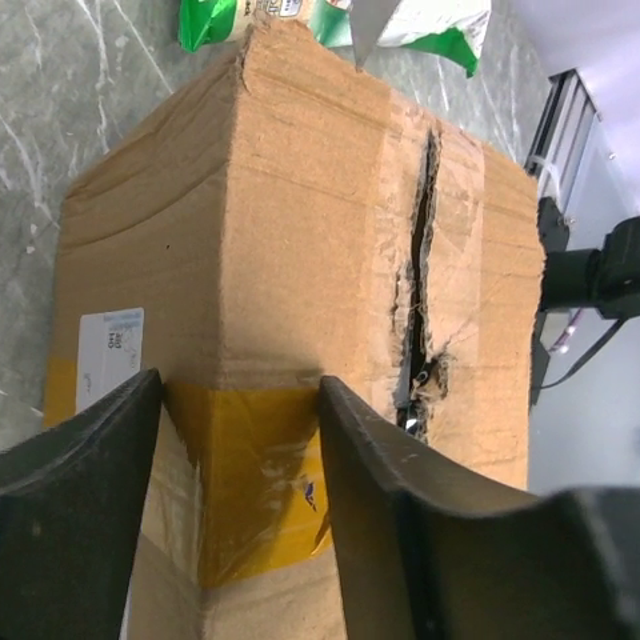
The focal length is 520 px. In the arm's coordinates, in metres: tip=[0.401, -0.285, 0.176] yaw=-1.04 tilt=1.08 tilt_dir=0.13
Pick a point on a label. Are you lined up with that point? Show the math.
Label: at (110, 336)
Where the gripper would land if lowered straight down: (237, 385)
Offset right in the image: about -0.018 m
Offset up in the image: about 0.015 m
Image right, in the arm's axes = (cos(yaw), sin(yaw)) = (cos(-1.04), sin(-1.04)) = (0.506, -0.862)
Image up, in the arm's axes = (-sin(yaw), cos(yaw)) = (0.862, 0.506)
Move = offset right * image right + offset up * image up = -0.018 * (0.506, -0.862) + 0.015 * (0.862, 0.506) = (0.004, 0.023) m
New position = tip + move = (0.401, -0.285) + (0.004, 0.023) = (0.405, -0.262) m
Distance to move = sqrt(0.004^2 + 0.023^2) = 0.023 m
Lined up (within 0.02 m)? 0.023 >= 0.02, so no
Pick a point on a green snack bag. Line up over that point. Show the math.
Green snack bag: at (444, 27)
Where the gripper would land if lowered straight down: (237, 385)
Offset right in the image: about 0.238 m
Offset up in the image: about 0.251 m
Image right, in the arm's axes = (cos(yaw), sin(yaw)) = (cos(-1.04), sin(-1.04)) = (0.506, -0.862)
Image up, in the arm's axes = (-sin(yaw), cos(yaw)) = (0.862, 0.506)
Move = offset right * image right + offset up * image up = 0.238 * (0.506, -0.862) + 0.251 * (0.862, 0.506) = (0.337, -0.078) m
New position = tip + move = (0.401, -0.285) + (0.337, -0.078) = (0.738, -0.363) m
Distance to move = sqrt(0.337^2 + (-0.078)^2) = 0.346 m
Already lined up (within 0.02 m)? 0.346 >= 0.02, so no
